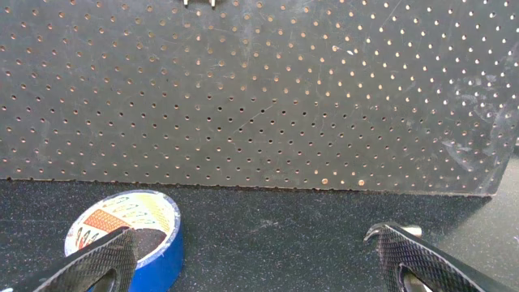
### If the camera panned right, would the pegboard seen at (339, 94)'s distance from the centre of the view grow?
no

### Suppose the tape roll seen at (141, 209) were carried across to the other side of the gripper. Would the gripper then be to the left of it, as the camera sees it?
yes

